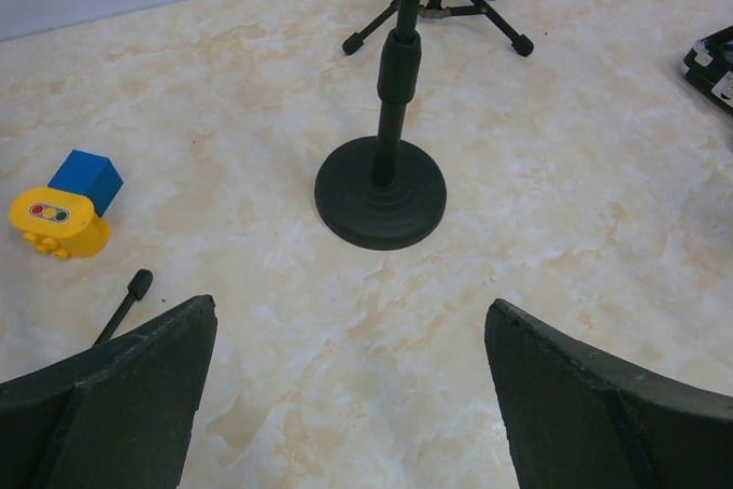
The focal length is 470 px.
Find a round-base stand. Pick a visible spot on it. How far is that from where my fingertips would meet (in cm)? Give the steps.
Where the fingertips would meet: pixel (345, 311), depth ≈ 14.9 cm
Round-base stand: pixel (383, 218), depth ≈ 36.5 cm
Ahead = object depth - fingertip depth = 36.5 - 14.9 = 21.6 cm
Right of the fingertips ≈ 3.0 cm
Down from the fingertips ≈ -4.5 cm
Total distance = √(ahead² + right² + down²) = √(21.6² + 3.0² + (-4.5)²) = 22.3 cm
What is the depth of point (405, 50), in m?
0.266
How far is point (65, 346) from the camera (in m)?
0.323
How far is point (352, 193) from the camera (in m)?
0.373
